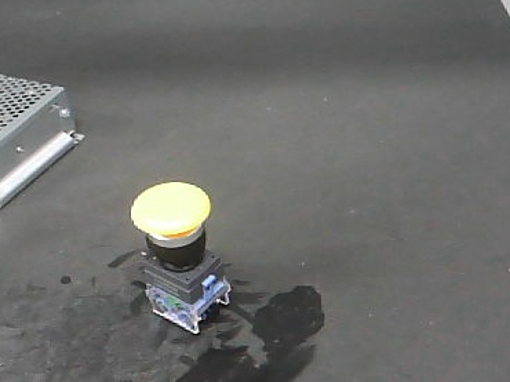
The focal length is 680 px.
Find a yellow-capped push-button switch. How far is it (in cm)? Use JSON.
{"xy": [170, 210], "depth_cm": 34.2}
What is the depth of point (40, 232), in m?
0.45
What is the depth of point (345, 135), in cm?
53.7
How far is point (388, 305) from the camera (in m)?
0.40
